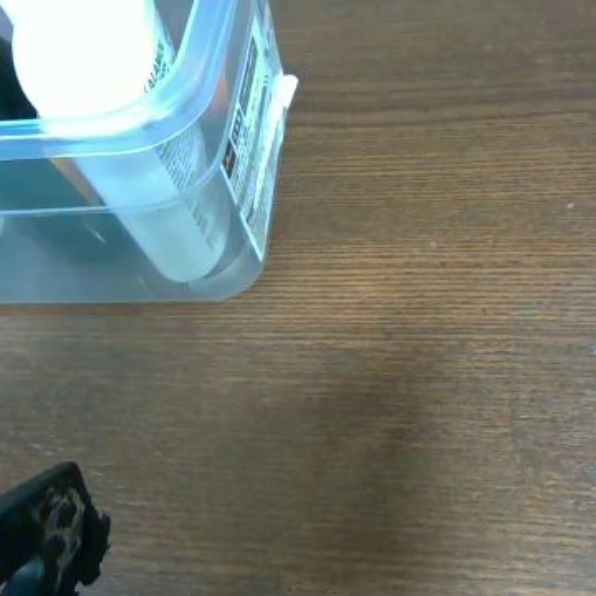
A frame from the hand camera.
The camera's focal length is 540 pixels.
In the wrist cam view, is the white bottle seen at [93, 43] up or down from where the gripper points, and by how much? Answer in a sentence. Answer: Nudge it 7.3 centimetres up.
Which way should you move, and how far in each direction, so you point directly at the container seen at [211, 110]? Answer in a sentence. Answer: It needs 3.3 centimetres to the left and 5.8 centimetres up.
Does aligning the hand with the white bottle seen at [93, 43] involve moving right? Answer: No.
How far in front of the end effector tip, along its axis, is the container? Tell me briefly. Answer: Estimated 6.8 centimetres.
